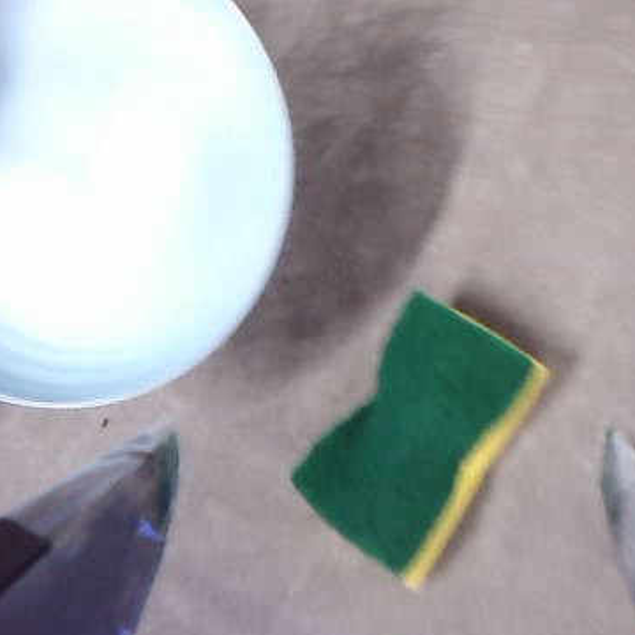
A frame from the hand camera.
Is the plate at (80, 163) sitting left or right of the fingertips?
left

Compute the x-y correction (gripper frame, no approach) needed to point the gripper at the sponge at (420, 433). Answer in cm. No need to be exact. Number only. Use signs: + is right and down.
1, 9

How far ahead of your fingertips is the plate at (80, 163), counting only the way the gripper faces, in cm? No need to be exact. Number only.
20

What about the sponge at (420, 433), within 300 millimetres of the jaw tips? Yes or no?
yes

